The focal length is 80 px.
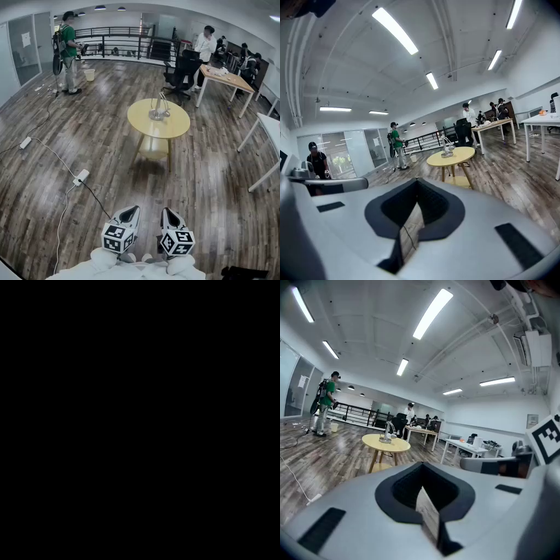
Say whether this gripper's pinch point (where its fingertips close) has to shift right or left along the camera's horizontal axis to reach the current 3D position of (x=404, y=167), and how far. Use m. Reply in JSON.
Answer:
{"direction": "left", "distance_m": 0.553}

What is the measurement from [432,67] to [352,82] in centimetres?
330.3

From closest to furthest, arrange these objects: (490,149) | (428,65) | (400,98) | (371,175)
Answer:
(490,149) < (428,65) < (371,175) < (400,98)

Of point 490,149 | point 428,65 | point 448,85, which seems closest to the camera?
point 490,149

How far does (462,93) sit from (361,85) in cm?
497.3

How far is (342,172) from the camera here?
105.85 inches

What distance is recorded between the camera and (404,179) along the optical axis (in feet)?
7.386

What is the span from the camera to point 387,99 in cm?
443.8

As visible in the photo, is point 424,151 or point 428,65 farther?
point 424,151

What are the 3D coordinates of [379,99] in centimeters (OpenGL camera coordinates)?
(-232.8, 234.0, -421.1)

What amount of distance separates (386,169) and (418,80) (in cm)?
463.9

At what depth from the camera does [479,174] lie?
1.383m

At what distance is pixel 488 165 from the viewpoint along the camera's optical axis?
150.5 centimetres

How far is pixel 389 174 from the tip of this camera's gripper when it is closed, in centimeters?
333.4

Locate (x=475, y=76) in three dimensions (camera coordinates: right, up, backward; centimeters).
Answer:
(311.3, 342.9, -336.6)

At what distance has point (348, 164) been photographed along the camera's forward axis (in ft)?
9.950

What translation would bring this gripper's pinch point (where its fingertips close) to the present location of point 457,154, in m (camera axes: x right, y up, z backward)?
(0.455, -0.122, -0.824)

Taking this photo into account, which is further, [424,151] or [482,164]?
[424,151]

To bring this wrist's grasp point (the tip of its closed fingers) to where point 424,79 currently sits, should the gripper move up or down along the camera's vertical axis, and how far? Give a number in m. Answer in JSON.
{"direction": "up", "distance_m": 3.043}

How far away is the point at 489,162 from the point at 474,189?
917mm

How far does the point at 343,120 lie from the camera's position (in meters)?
3.215

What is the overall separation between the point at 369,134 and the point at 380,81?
3.076 m

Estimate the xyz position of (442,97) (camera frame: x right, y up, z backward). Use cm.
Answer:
(128.6, 245.6, -435.4)

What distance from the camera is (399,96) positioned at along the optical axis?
178.53 inches

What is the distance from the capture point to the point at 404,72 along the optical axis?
284.2 centimetres

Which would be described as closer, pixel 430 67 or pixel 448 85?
pixel 430 67

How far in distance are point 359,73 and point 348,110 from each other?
4.961ft
